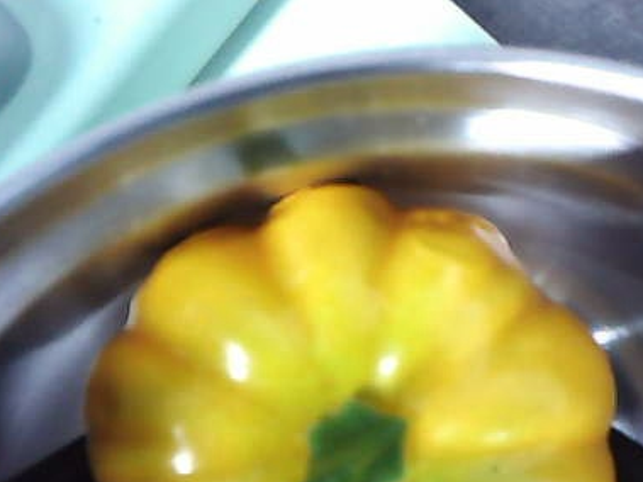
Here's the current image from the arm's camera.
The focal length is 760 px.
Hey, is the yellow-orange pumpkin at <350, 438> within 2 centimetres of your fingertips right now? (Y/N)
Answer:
N
